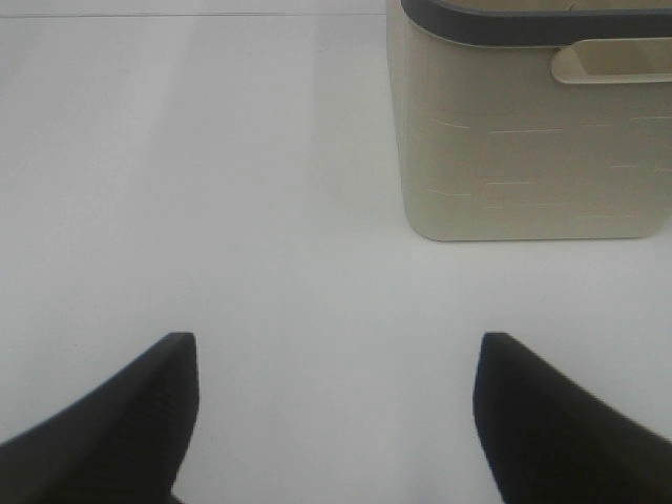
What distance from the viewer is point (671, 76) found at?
0.296 metres

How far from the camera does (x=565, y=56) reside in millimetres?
289

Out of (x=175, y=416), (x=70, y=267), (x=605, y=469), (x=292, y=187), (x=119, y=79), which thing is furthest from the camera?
(x=119, y=79)

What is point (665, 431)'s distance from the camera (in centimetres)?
34.2

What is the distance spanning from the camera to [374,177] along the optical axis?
1.608ft

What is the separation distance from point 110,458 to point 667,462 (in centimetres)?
7.7

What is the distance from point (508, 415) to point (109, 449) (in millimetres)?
71

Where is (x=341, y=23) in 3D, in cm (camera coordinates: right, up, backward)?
(0.7, 26.4, -66.2)

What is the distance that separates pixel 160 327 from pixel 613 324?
33.6 centimetres

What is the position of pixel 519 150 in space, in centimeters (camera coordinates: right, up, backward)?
(12.1, 5.5, -34.9)

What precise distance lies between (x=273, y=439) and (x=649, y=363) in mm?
265

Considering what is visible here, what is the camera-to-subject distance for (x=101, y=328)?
0.395 meters

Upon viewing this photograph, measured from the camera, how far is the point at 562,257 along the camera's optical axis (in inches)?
16.89

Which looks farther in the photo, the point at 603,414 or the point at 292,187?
the point at 292,187

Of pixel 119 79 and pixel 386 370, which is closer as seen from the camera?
pixel 386 370

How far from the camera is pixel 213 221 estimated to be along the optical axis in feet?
1.506

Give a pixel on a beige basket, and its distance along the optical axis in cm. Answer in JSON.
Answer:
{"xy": [524, 158], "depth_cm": 35.5}

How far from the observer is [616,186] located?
1.244 ft
